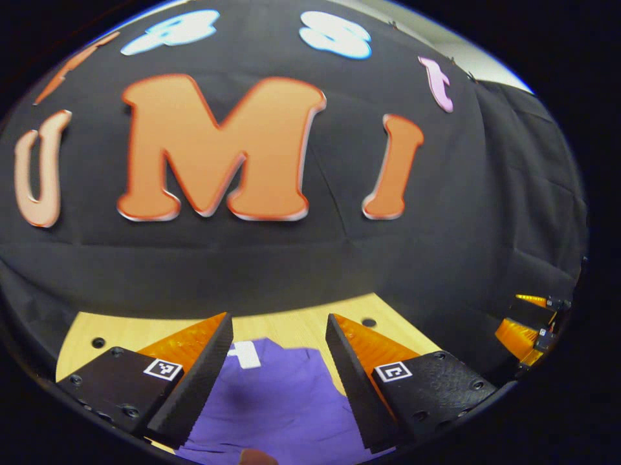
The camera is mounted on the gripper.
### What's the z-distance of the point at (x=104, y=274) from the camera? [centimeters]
It's about 32.0 centimeters away.

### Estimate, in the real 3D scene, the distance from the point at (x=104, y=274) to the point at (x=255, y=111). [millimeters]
Close to 566 millimeters.

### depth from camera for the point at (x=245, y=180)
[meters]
The camera is 0.350 meters from the point at (x=245, y=180).

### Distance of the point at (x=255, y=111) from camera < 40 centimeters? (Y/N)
Y

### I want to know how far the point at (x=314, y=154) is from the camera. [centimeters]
35.9 centimeters or so.

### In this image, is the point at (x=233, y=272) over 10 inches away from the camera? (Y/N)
Y

